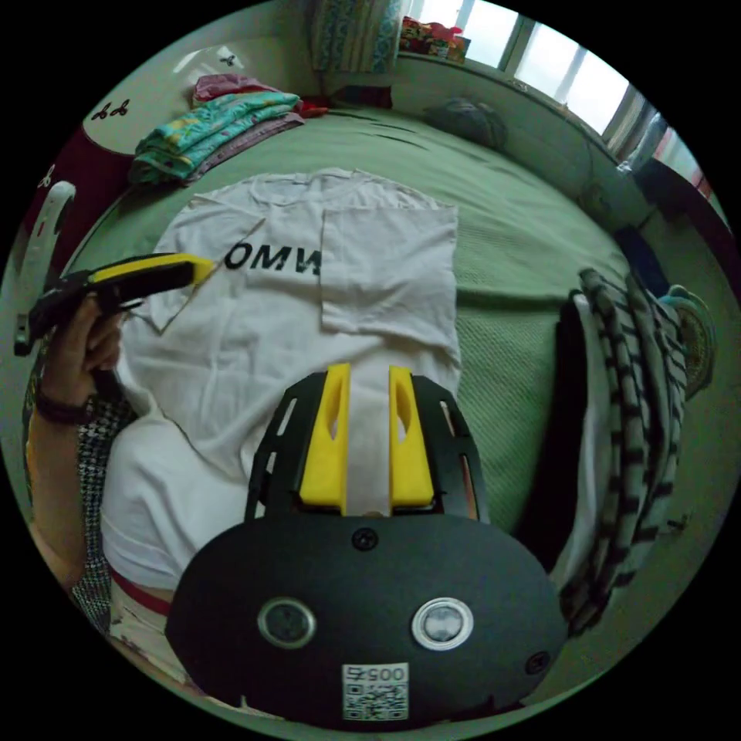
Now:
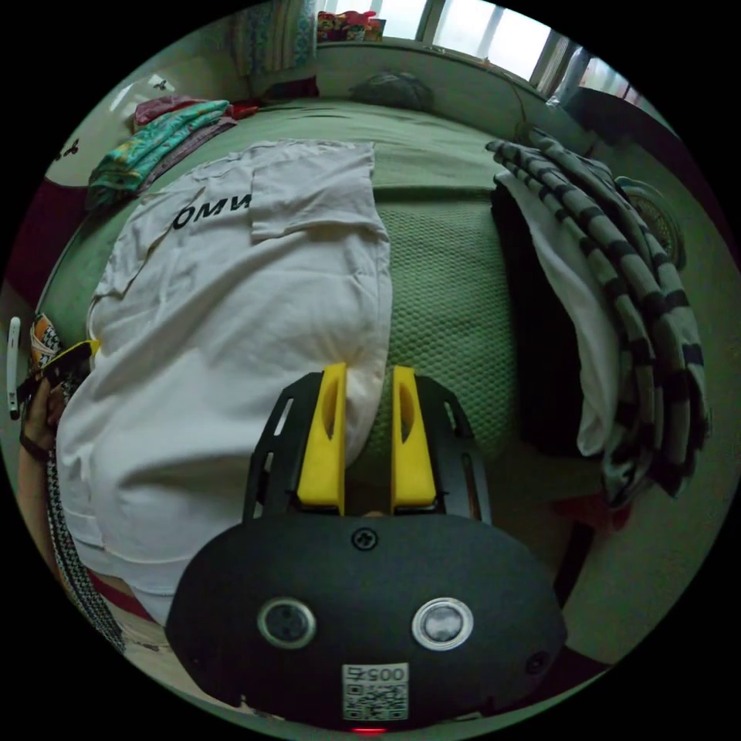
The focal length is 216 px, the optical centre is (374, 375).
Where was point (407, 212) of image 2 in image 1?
[481, 325]
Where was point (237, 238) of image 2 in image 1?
[304, 316]
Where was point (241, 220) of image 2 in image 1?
[310, 292]
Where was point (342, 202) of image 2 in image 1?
[422, 306]
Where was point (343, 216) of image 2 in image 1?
[420, 325]
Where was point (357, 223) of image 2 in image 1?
[435, 340]
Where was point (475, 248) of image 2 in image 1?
[532, 379]
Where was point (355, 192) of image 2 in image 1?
[437, 295]
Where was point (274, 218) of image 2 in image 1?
[347, 305]
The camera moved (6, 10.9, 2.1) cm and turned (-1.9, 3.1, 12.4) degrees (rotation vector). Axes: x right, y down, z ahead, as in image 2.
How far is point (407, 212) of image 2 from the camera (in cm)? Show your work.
In image 1: (481, 325)
Lens distortion: too large to triangulate
Depth ≈ 22.5 cm
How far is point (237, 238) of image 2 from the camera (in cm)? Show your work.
In image 1: (304, 316)
Lens distortion: too large to triangulate
Depth ≈ 19.0 cm
